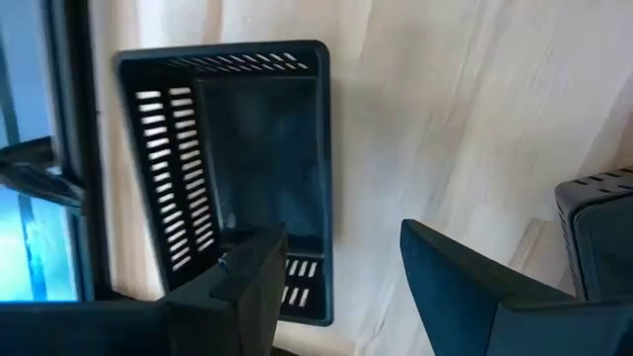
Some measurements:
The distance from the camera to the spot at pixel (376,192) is 20.8 centimeters.
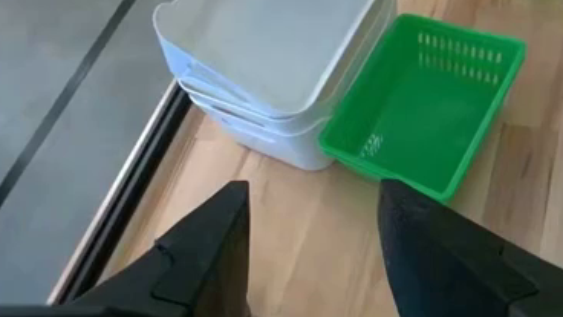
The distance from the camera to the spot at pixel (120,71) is 197.2 centimeters.
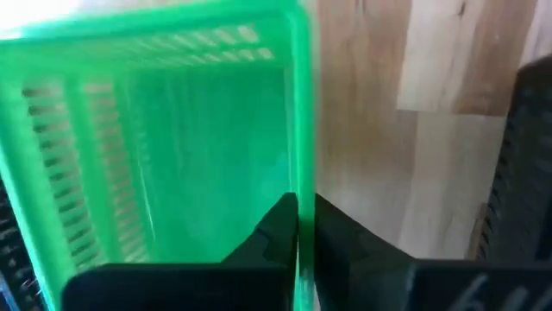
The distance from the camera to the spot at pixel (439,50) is 11.5 centimeters.
